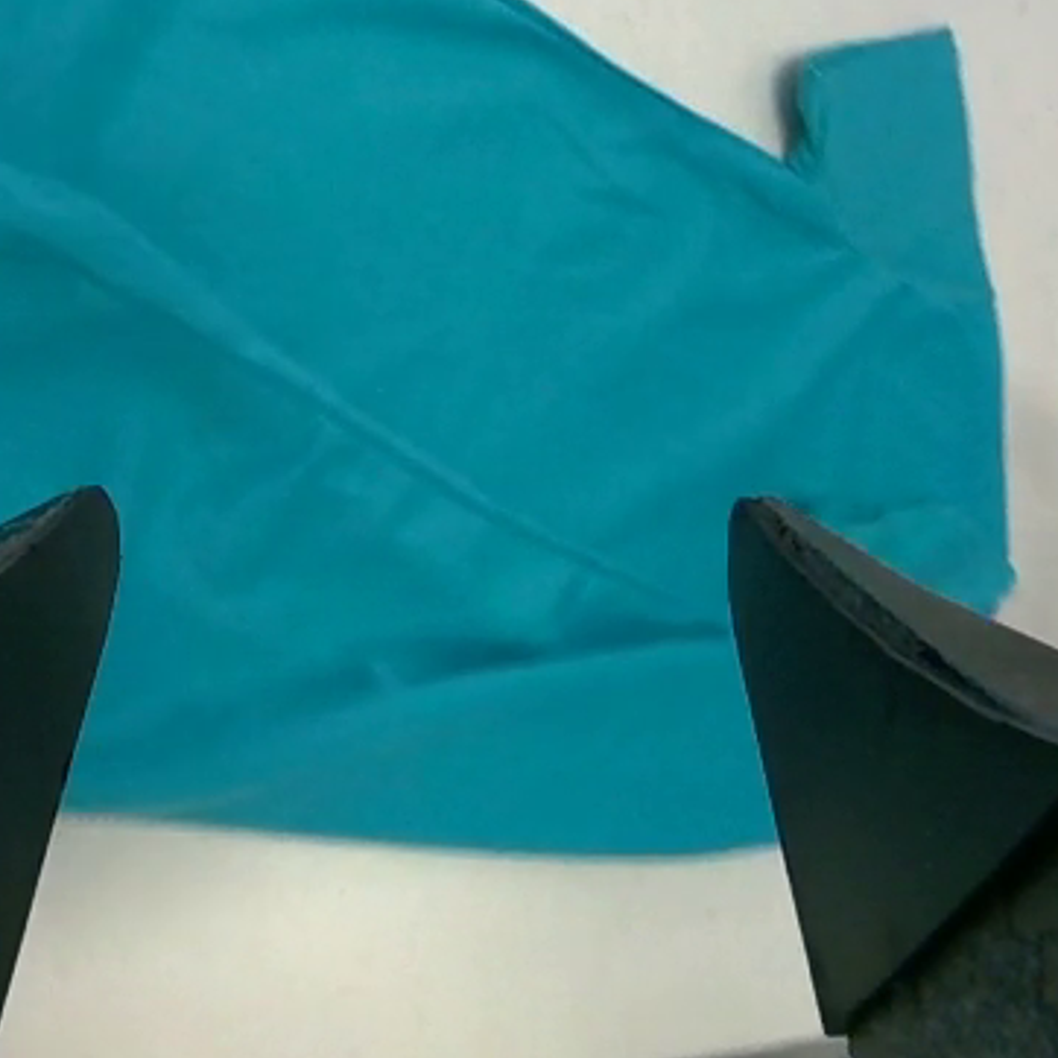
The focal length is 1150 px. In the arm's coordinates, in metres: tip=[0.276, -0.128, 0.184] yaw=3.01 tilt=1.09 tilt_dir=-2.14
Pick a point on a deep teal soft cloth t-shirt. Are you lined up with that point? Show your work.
Deep teal soft cloth t-shirt: at (51, 141)
Where the gripper would land, going straight down: (24, 472)
Offset right in the image ~ 0.004 m
Offset up in the image ~ 0.082 m
Image right, in the arm's axes = (cos(yaw), sin(yaw)) = (cos(3.01), sin(3.01)) = (-0.991, 0.131)
Image up, in the arm's axes = (-sin(yaw), cos(yaw)) = (-0.131, -0.991)
Move = offset right * image right + offset up * image up = 0.004 * (-0.991, 0.131) + 0.082 * (-0.131, -0.991) = (-0.015, -0.081) m
Goal = tip + move = (0.276, -0.128) + (-0.015, -0.081) = (0.261, -0.209) m
Distance to move = sqrt((-0.015)**2 + (-0.081)**2) = 0.082 m
Lined up (within 0.02 m)? 0.082 >= 0.02, so no
